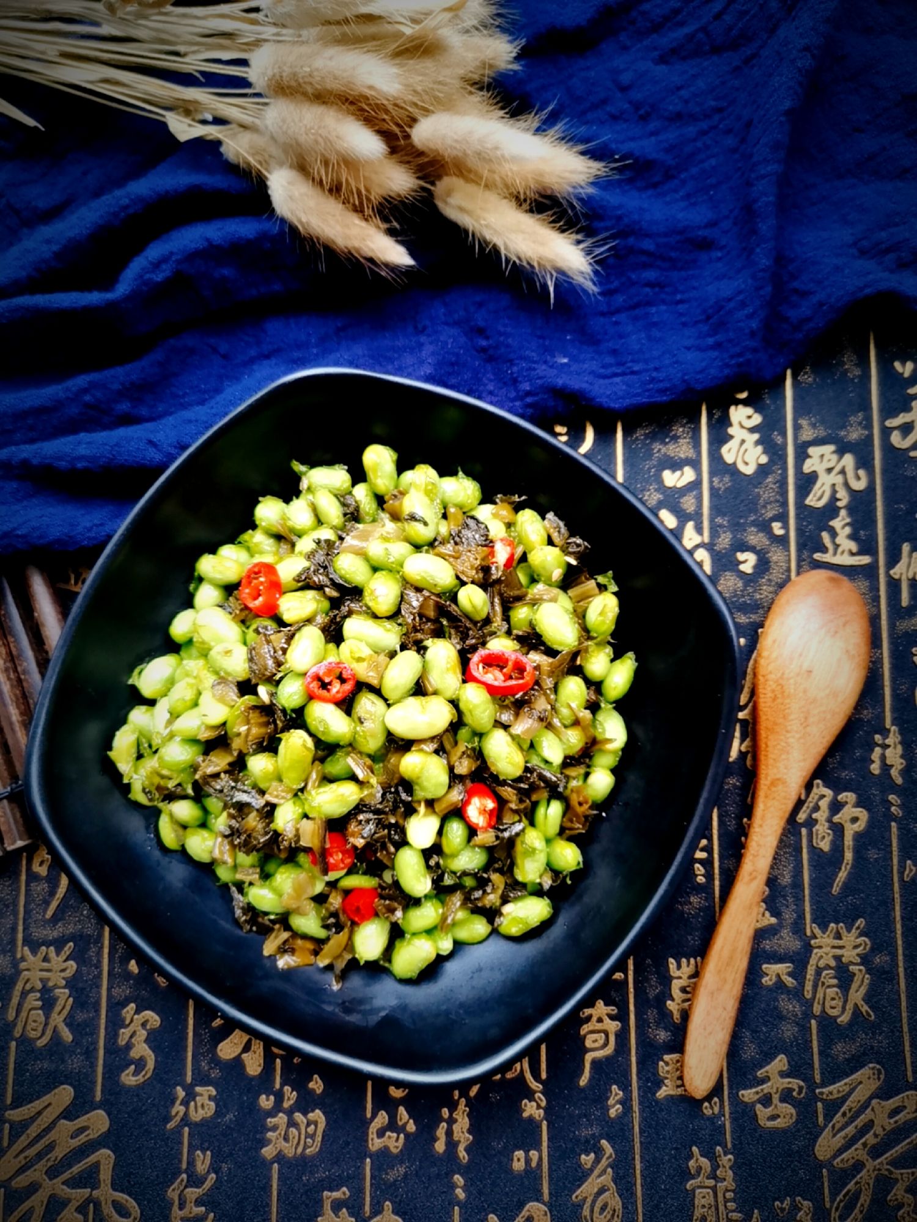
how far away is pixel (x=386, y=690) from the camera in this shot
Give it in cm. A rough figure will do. 22 centimeters
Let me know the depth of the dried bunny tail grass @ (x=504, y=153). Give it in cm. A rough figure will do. 25 centimeters
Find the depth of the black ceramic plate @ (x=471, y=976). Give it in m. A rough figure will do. 0.25 meters
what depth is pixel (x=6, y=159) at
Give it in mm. 285 millimeters
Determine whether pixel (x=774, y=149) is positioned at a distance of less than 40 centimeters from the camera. yes
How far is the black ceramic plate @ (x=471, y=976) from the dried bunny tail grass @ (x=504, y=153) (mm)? 237 millimeters
